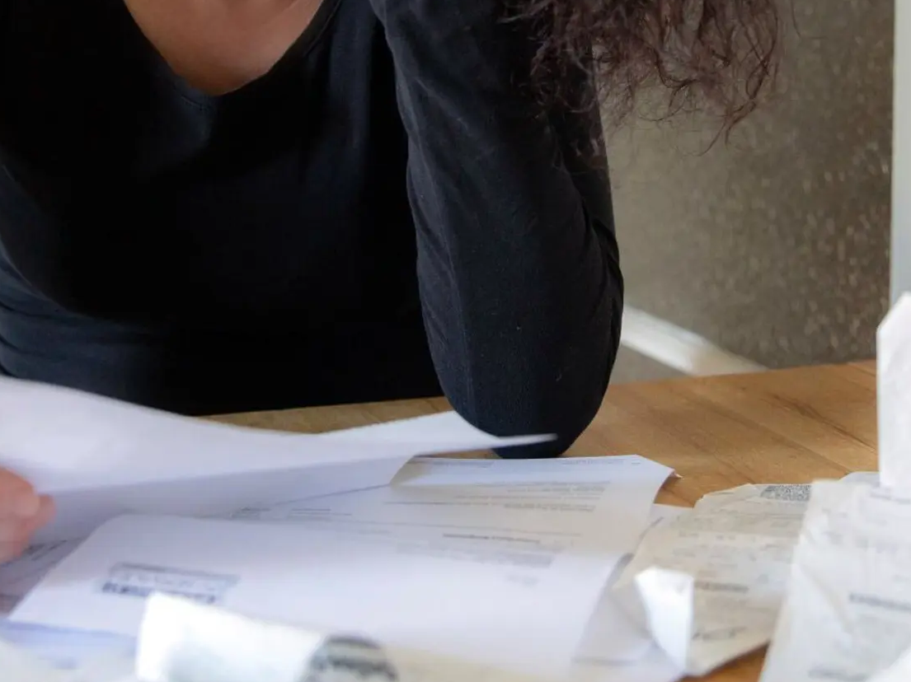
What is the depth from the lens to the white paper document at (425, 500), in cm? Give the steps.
Opposite edges: (232, 514), (650, 514)
Actual size parallel to the image plane ≈ 19.7 cm
Size in the image = 650 - 232 = 418 px
Focal length ≈ 1550 px
Depth = focal length · actual size / size in the image = 1550 · 19.7 / 418 = 73.1 cm
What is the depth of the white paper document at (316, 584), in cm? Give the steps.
Opposite edges: (59, 565), (591, 618)
Actual size parallel to the image plane ≈ 21.2 cm
Size in the image = √((591 - 59)² + (618 - 565)²) = 535 px
Depth = focal length · actual size / size in the image = 1550 · 21.2 / 535 = 61.4 cm
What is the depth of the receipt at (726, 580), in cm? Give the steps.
Opposite edges: (716, 491), (715, 670)
Actual size parallel to the image plane ≈ 7.3 cm
Size in the image = √((716 - 715)² + (670 - 491)²) = 179 px
Depth = focal length · actual size / size in the image = 1550 · 7.3 / 179 = 63.2 cm
